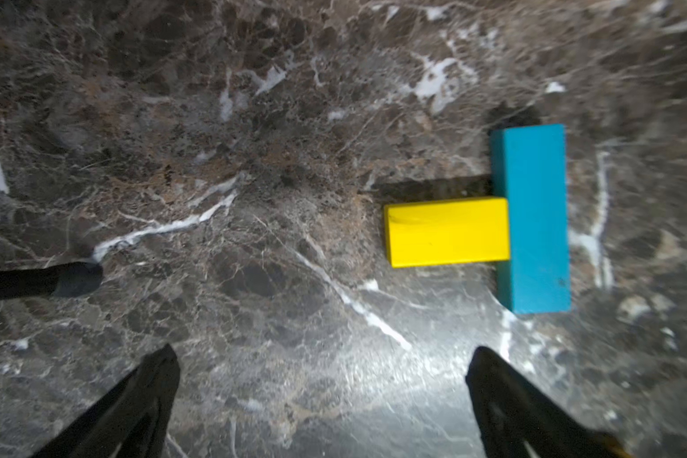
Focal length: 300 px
Determine the left-right offset of the short yellow block at (x=448, y=231) from the fingertips. No need to be exact. Answer in a sentence.
To line the gripper up with the short yellow block at (x=448, y=231), it needs to move 7 cm to the right.
How would you describe where the blue block at (x=530, y=219) is, relative to the fingers, on all three gripper axes? No need to be exact. Answer in a sentence.
Using the gripper's own axes, the move from the fingertips to the blue block at (x=530, y=219) is 11 cm to the right, 1 cm up and 7 cm forward.
By how much should the gripper move forward to bring its tips level with the short yellow block at (x=448, y=231)? No need to be exact. Answer in a sentence.
In the gripper's forward direction, the gap from the tips to the short yellow block at (x=448, y=231) measures 7 cm.
